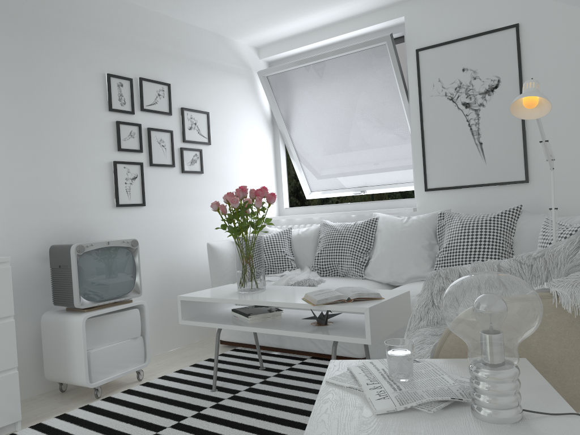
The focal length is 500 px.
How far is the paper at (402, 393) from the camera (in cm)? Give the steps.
Edge pixels: (364, 394), (468, 379)
Actual span: about 24.5 cm
Span in the image = sqrt((468 - 364)^2 + (394 - 379)^2) = 105 px
Depth = focal length * actual span / span in the image = 500 * 24.5 / 105 = 116.7 cm
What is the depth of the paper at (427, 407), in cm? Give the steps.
Edge pixels: (326, 381), (468, 389)
Actual span: about 33.2 cm
Span in the image = sqrt((468 - 326)^2 + (389 - 381)^2) = 142 px
Depth = focal length * actual span / span in the image = 500 * 33.2 / 142 = 116.9 cm
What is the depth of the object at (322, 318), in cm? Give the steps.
Edge pixels: (302, 318), (341, 313)
Actual span: about 19.5 cm
Span in the image = sqrt((341 - 302)^2 + (318 - 313)^2) = 39 px
Depth = focal length * actual span / span in the image = 500 * 19.5 / 39 = 250.0 cm
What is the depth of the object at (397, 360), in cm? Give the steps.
Edge pixels: (398, 338), (399, 381)
Actual span: about 10.0 cm
Span in the image = sqrt((399 - 398)^2 + (381 - 338)^2) = 43 px
Depth = focal length * actual span / span in the image = 500 * 10.0 / 43 = 116.3 cm
